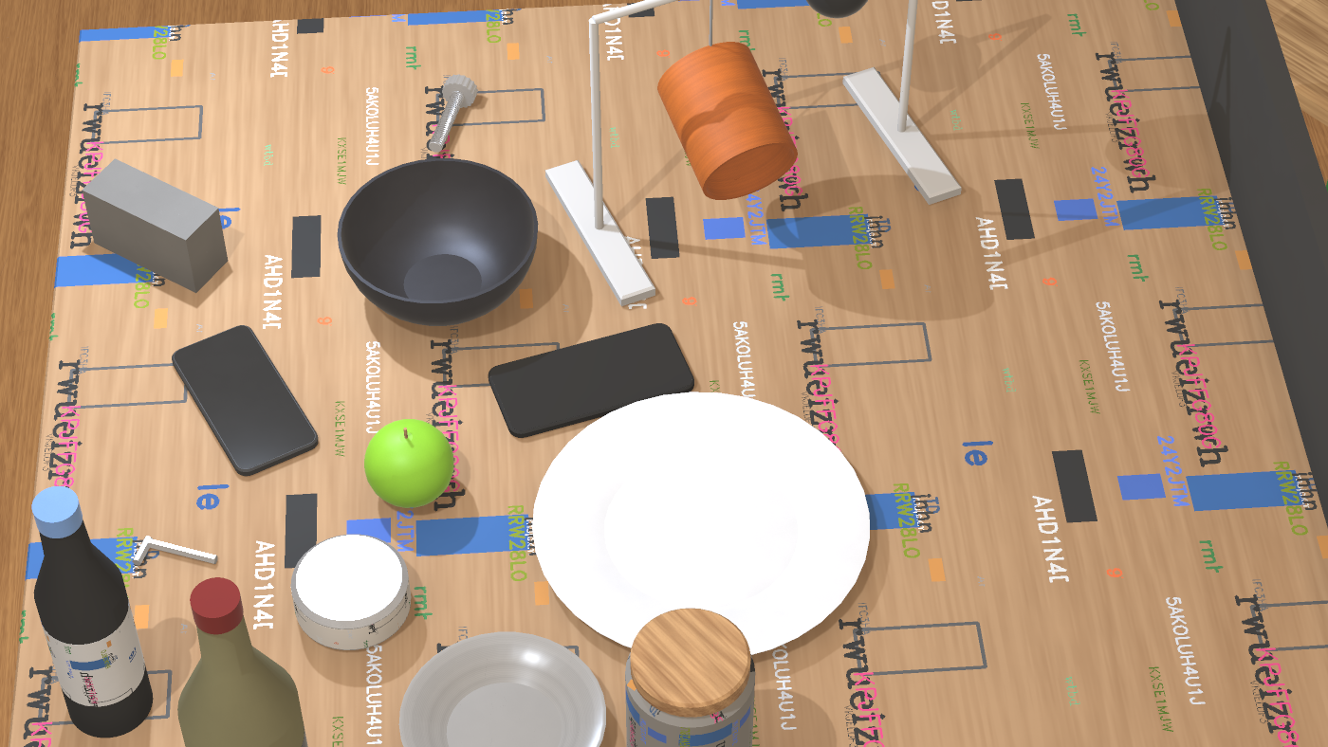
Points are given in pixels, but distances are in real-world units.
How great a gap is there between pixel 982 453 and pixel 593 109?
40.3cm

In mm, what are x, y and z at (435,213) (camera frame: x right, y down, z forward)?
(-187, -131, 2214)

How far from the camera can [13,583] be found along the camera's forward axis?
9.316 feet

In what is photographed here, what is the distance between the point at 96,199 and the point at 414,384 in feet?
0.994

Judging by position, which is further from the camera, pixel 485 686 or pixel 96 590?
pixel 485 686

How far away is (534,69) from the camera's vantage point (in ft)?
7.735

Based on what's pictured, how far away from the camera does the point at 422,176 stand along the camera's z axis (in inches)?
86.60

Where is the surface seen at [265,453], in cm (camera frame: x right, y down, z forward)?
(-30.5, 6.1, 206.9)

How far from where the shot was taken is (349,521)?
2.036 metres

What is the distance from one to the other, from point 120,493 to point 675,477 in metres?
0.421

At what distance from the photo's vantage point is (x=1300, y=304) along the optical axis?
2.073 m

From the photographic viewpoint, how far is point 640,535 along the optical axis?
202.3cm

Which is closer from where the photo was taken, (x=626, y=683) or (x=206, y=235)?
(x=626, y=683)

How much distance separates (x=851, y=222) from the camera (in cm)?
223.8

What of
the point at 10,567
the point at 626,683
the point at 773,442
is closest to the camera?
the point at 626,683

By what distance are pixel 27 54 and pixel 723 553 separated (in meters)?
1.677

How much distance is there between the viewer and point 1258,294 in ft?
7.171
